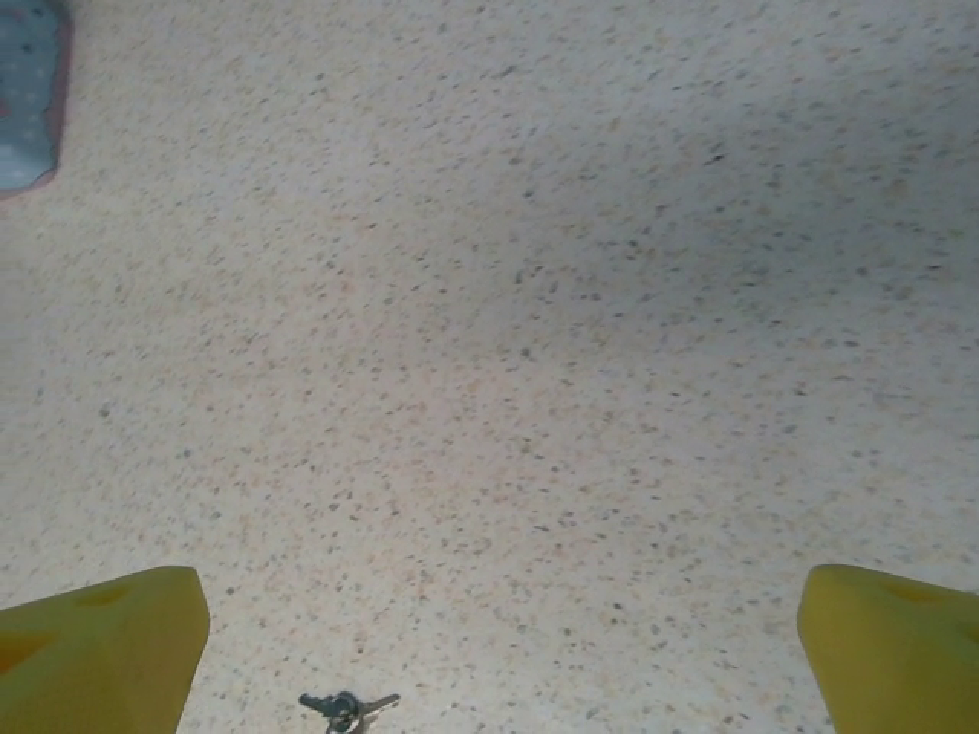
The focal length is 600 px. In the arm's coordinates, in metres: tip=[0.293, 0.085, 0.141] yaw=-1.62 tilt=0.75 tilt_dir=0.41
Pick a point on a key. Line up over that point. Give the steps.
Key: pixel (349, 707)
Where the gripper would land: (642, 538)
Error right in the picture ~ -0.125 m
Error up in the picture ~ -0.070 m
Picture right, in the arm's axes = (cos(yaw), sin(yaw)) = (cos(-1.62), sin(-1.62)) = (-0.049, -0.999)
Picture up, in the arm's axes = (-sin(yaw), cos(yaw)) = (0.999, -0.049)
Move = error right * picture right + error up * picture up = -0.125 * (-0.049, -0.999) + (-0.070) * (0.999, -0.049) = (-0.064, 0.128) m
Target = tip + move = (0.293, 0.085) + (-0.064, 0.128) = (0.229, 0.213) m
Distance to move = sqrt((-0.064)**2 + 0.128**2) = 0.143 m
Lined up before the move (within 0.02 m)? 0.143 >= 0.02, so no
